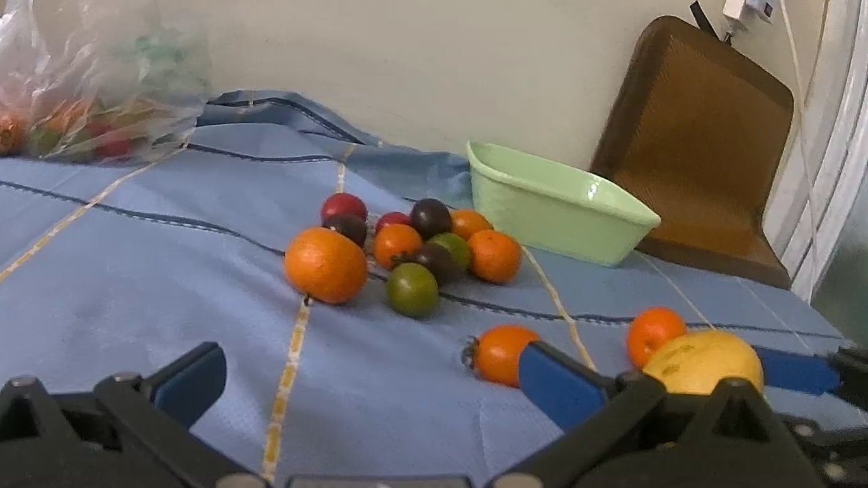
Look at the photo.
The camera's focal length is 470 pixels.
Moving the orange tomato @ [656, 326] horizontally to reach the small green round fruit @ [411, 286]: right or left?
left
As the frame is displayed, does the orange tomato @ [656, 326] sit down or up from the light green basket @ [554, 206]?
down
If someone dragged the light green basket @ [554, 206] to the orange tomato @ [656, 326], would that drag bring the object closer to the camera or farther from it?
closer
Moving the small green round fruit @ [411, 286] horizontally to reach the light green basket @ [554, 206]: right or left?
right
